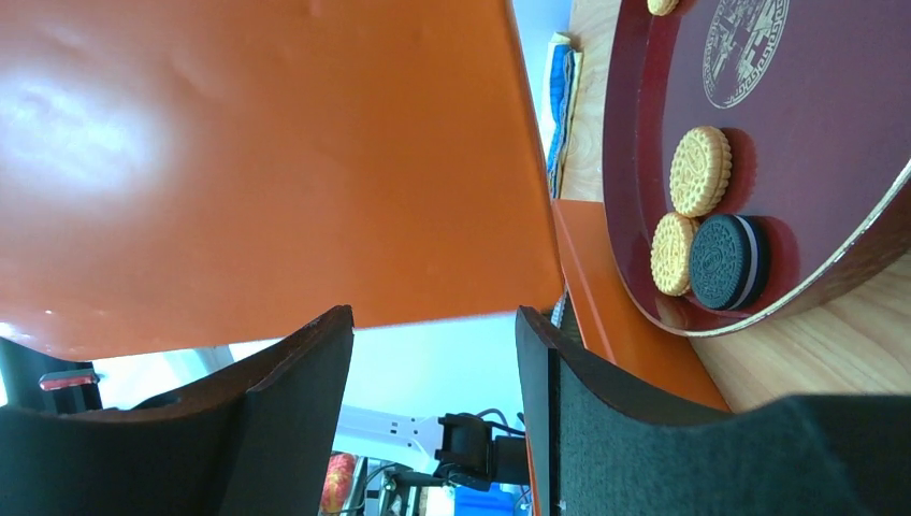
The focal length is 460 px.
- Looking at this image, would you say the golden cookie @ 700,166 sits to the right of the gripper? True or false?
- True
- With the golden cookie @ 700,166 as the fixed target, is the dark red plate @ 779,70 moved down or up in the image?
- Down
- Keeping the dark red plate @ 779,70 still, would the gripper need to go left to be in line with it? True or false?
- False
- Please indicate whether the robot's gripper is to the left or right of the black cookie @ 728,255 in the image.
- Left
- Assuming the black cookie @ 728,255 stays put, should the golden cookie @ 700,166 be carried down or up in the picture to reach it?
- Down
